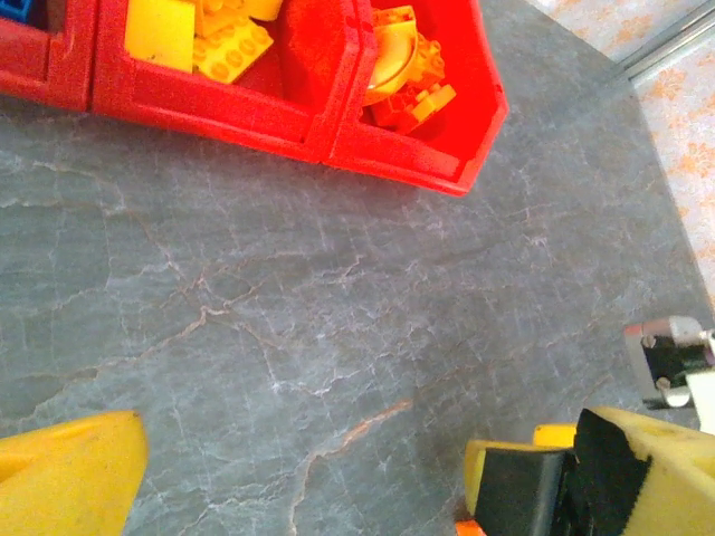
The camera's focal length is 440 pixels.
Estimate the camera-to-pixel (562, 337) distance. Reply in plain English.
The range from the camera to pixel (562, 337) is 38.2 centimeters.

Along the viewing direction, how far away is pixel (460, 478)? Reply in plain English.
The camera sees pixel (460, 478) at a depth of 27.5 centimeters.

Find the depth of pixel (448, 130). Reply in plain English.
From where the picture was taken, pixel (448, 130) is about 33.1 centimeters away.

